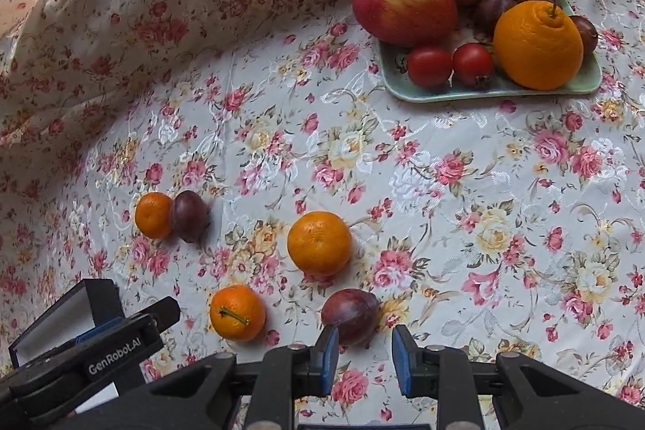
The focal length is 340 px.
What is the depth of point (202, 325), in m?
0.251
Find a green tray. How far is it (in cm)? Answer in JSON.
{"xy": [392, 57], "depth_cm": 23.2}
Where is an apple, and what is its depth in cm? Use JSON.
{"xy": [405, 4], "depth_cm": 17.6}
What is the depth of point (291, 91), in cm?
25.1
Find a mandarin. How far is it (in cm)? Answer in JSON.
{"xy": [319, 240], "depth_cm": 20.4}
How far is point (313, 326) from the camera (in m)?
0.233
